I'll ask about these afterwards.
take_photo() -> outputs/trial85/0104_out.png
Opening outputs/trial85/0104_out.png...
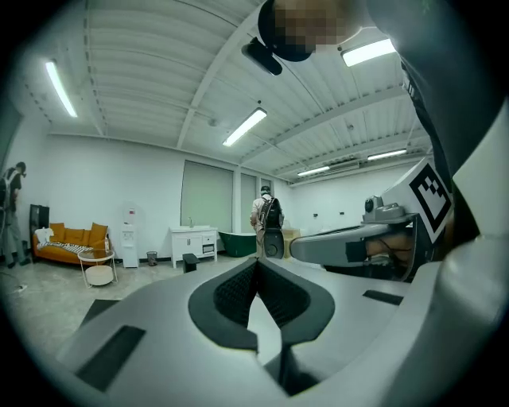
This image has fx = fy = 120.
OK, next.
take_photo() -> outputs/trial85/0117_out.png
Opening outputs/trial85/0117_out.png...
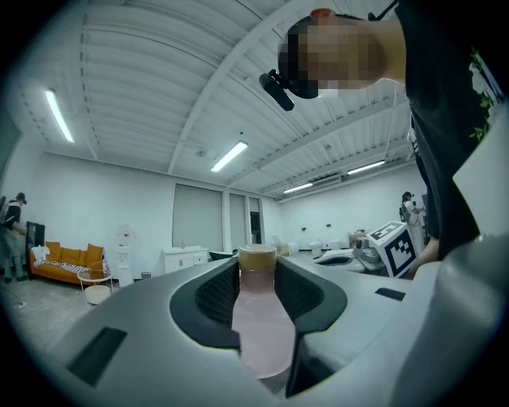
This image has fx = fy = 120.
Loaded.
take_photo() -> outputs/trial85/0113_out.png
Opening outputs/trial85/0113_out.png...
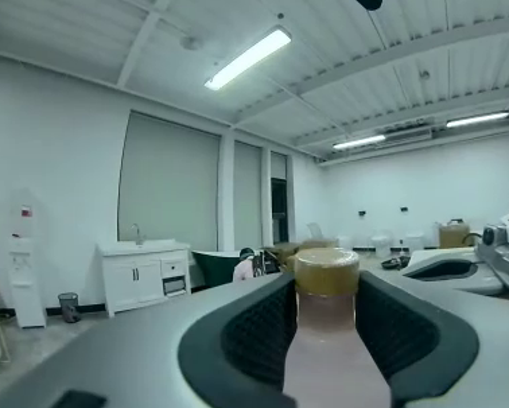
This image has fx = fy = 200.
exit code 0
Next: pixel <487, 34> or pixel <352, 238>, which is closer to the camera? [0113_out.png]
Pixel <487, 34>
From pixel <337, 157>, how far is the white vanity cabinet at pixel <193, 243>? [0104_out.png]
4.81 m
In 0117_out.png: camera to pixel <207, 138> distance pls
2.21 m
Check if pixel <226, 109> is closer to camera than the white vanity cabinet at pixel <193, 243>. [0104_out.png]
Yes
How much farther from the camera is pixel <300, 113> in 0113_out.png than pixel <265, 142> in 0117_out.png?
1.07 m
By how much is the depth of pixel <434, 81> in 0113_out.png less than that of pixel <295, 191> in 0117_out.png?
3.86 m
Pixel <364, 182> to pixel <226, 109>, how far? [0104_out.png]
5.43 m
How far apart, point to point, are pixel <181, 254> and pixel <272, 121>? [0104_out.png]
3.55 m
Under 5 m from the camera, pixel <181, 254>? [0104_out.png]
Yes
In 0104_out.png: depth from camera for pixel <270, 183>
5.44 m
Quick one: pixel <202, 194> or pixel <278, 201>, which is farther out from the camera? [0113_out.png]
Pixel <278, 201>
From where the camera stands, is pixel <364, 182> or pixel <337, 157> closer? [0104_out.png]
Pixel <337, 157>
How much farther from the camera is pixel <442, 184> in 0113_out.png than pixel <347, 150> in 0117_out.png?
0.77 m
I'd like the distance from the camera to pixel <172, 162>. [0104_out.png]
2.80 m
